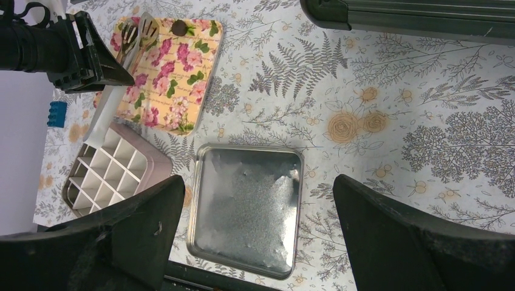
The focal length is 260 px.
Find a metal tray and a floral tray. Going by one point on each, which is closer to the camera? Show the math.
Metal tray: at (245, 205), depth ≈ 40.9 cm
Floral tray: at (161, 102), depth ≈ 50.5 cm
Depths: 40.9 < 50.5
Closer to the camera: metal tray
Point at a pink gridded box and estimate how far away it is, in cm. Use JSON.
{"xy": [116, 170], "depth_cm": 47.3}
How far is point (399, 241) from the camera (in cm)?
7.8
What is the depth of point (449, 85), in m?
0.32
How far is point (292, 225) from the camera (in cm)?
37.5
